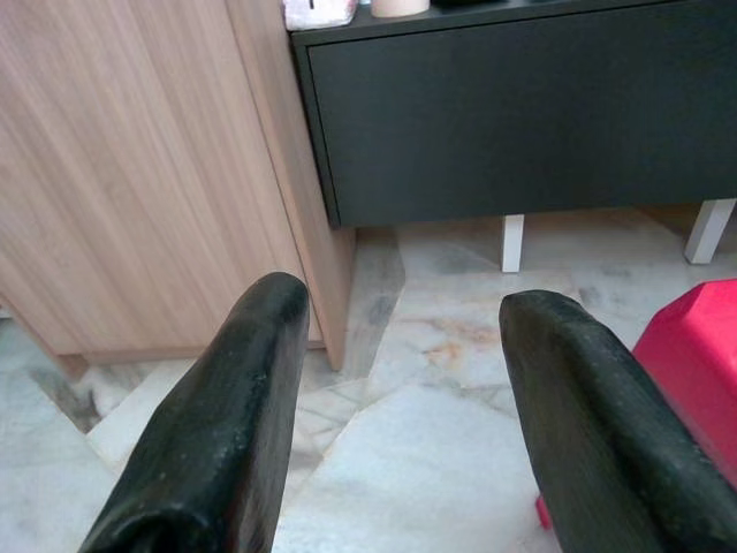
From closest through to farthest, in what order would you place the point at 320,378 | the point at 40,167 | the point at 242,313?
the point at 242,313 < the point at 40,167 < the point at 320,378

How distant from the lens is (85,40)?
54.0 cm

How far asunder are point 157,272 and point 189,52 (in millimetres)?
368

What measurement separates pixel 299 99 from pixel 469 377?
56.2 centimetres

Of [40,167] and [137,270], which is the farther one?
[137,270]

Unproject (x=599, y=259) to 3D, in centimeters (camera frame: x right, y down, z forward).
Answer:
(50.8, -3.2, 105.8)

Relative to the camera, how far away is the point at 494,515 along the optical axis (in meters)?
0.67

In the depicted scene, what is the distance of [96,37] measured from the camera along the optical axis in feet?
1.76

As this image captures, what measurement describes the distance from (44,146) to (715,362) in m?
0.79

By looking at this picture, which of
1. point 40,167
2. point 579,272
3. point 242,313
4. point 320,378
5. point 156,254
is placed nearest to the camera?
point 242,313

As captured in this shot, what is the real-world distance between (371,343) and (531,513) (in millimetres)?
417

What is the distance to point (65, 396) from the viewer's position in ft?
3.03

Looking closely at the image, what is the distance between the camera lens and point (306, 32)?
680 millimetres

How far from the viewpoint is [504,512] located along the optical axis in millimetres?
673

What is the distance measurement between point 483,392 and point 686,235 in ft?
2.16

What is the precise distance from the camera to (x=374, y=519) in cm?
68.6

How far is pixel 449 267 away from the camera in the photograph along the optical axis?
3.617 ft

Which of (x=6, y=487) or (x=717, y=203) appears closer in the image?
(x=6, y=487)

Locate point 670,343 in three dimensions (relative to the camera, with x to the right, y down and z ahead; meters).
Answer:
(0.228, 0.054, 0.359)

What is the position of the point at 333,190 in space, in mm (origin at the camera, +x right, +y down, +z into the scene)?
(-75, -150, 844)

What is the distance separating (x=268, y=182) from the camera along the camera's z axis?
65.2 cm

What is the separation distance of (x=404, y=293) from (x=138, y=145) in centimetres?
61.6
